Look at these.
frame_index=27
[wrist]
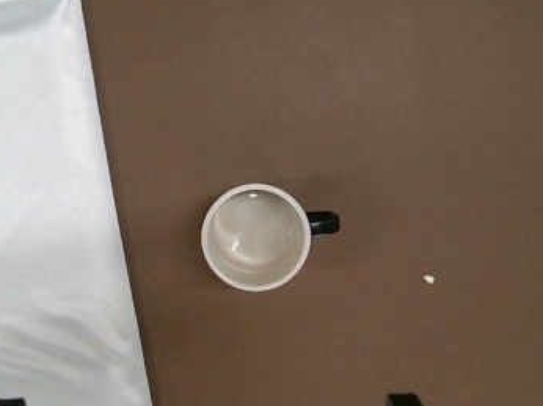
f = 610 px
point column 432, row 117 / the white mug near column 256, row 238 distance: 21.5cm
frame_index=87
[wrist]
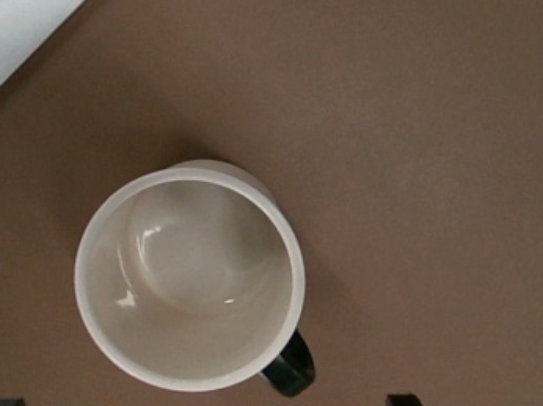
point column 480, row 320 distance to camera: 34.5cm
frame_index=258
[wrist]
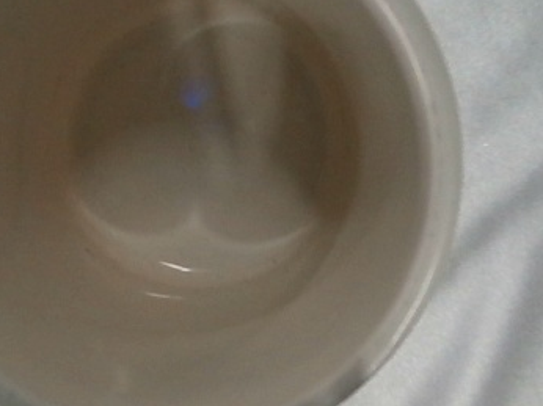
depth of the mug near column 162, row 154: 17.9cm
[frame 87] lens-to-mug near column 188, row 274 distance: 33.4cm
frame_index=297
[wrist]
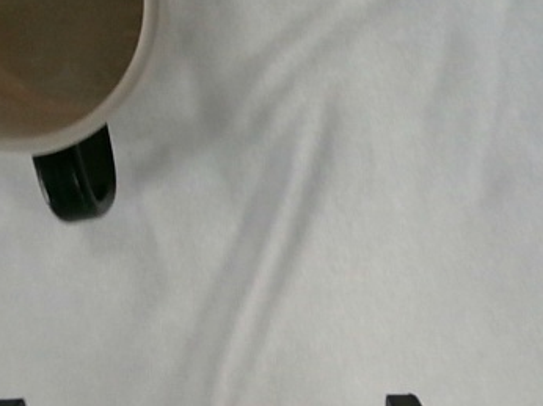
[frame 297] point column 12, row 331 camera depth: 28.7cm
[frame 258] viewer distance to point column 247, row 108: 17.9cm
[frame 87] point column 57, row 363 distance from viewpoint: 34.5cm
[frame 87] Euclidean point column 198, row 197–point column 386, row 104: 11.3cm
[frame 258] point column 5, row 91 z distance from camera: 13.7cm
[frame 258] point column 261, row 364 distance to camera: 12.6cm
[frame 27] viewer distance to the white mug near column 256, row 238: 61.4cm
